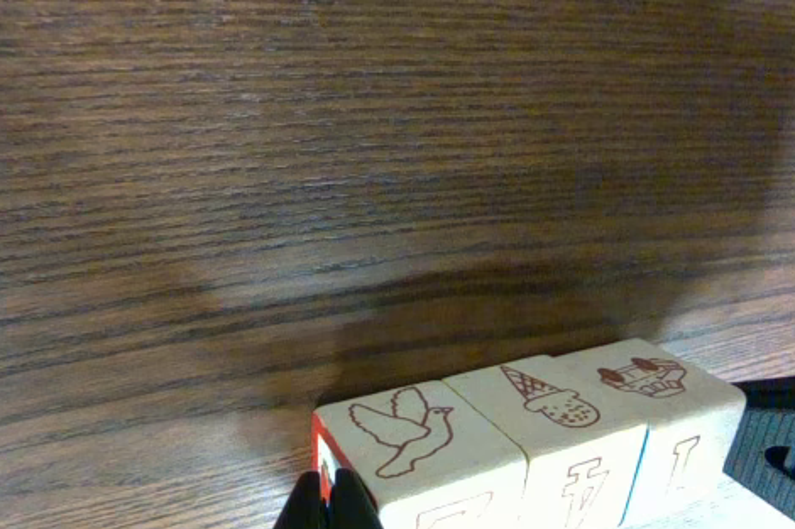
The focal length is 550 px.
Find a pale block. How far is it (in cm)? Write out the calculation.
Location: (690, 406)
Edge pixels: (635, 340), (701, 496)
Apparent size = sqrt((701 - 635)^2 + (496 - 340)^2) = 169 px
True size ≈ 3.9 cm
Distance = focal length * true size / apparent size = 550 * 3.9 / 169 = 12.7 cm
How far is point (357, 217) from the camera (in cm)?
10.1
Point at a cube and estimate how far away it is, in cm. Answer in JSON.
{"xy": [438, 465], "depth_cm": 9.6}
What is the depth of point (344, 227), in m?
0.101
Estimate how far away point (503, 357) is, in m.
0.130
